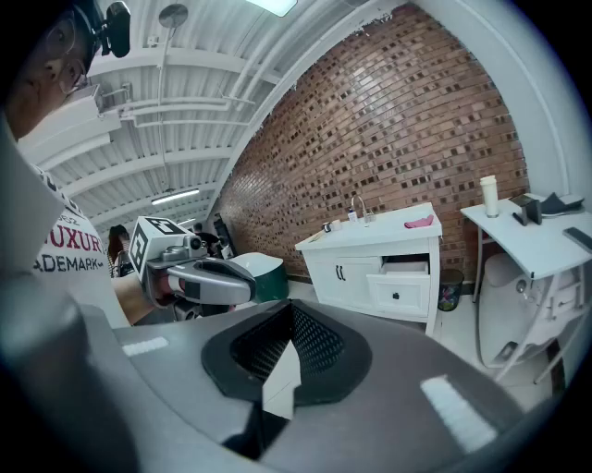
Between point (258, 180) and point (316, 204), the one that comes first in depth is point (316, 204).
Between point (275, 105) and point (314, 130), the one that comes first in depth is point (314, 130).
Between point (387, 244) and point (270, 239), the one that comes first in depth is point (387, 244).
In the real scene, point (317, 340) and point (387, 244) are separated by 0.85 m, point to point.
